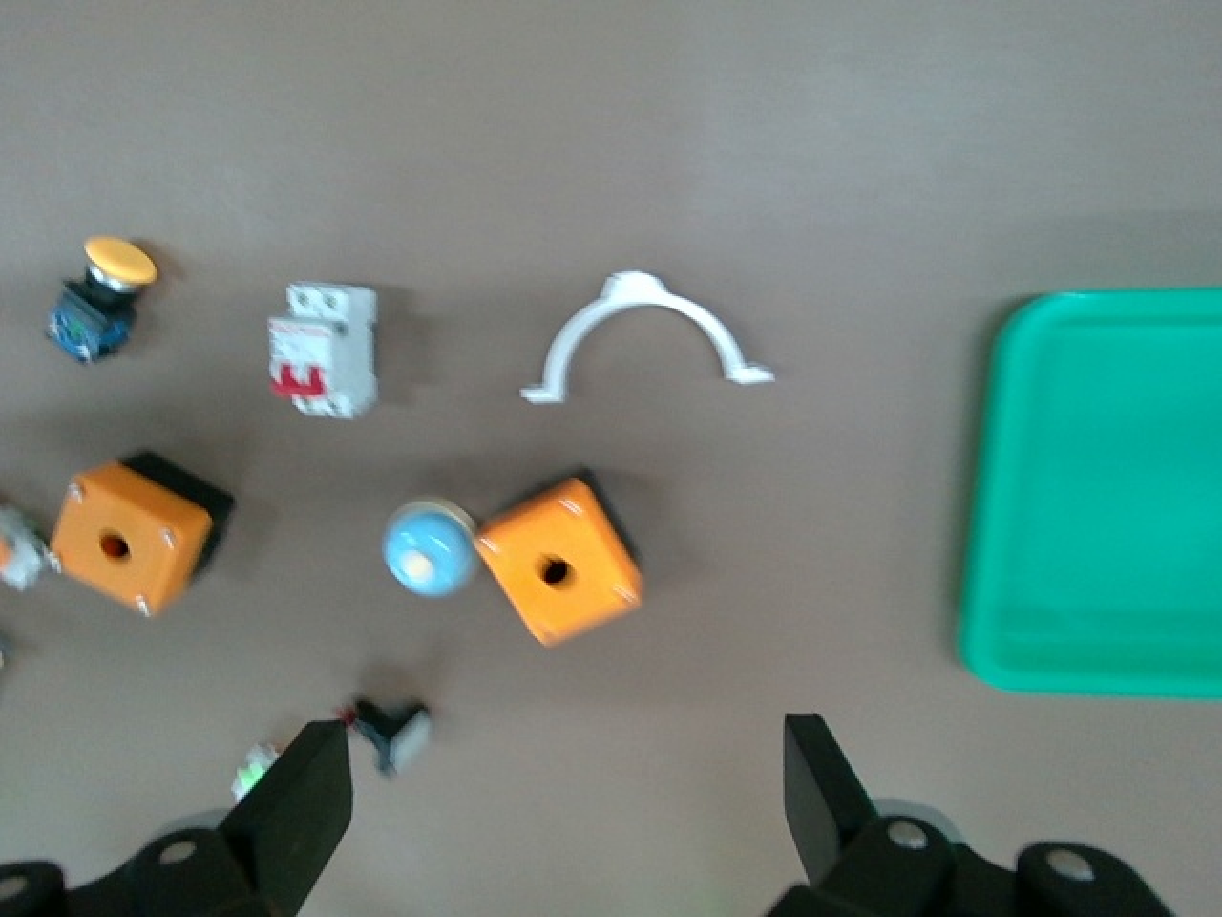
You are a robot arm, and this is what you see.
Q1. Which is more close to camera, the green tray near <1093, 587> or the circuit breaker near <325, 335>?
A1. The circuit breaker, I think.

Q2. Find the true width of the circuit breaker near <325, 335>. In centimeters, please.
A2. 6.5 cm or so.

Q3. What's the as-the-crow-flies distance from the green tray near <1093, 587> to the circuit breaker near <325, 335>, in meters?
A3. About 0.518 m apart.

